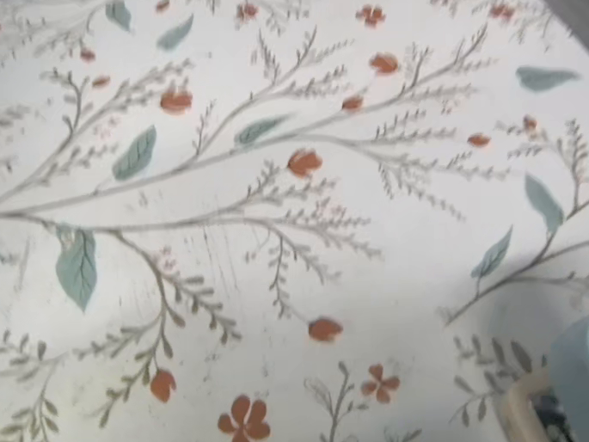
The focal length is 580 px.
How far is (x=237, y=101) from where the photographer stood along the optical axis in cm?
28.4

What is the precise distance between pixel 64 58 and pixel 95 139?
0.206ft

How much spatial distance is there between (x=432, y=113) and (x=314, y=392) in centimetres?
13.8

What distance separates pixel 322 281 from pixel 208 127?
0.095m

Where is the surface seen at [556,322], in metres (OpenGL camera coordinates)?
(0.096, -0.034, -0.209)

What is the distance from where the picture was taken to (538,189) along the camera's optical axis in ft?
0.797

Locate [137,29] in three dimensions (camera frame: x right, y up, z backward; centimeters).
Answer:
(-8.5, 10.0, -31.9)

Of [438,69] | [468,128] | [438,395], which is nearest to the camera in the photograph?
[438,395]

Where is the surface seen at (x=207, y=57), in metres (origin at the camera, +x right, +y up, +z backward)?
(-0.045, 0.082, -0.302)

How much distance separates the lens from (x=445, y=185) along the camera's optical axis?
0.813 feet

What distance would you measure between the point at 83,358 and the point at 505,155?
0.187m

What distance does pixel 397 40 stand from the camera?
0.306m

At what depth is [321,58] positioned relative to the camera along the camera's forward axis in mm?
300

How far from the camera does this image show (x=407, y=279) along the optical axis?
0.735 ft

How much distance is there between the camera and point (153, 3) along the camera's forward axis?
13.09 inches

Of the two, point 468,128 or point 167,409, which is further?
point 468,128

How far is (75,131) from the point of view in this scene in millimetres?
275

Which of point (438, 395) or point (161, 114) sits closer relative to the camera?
point (438, 395)

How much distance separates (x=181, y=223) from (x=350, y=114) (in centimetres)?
9.3

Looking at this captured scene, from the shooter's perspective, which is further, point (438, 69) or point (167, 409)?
point (438, 69)

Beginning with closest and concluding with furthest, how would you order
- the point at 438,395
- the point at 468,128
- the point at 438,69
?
the point at 438,395
the point at 468,128
the point at 438,69

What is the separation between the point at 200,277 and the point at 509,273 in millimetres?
119

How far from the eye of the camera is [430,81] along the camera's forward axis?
0.286 meters
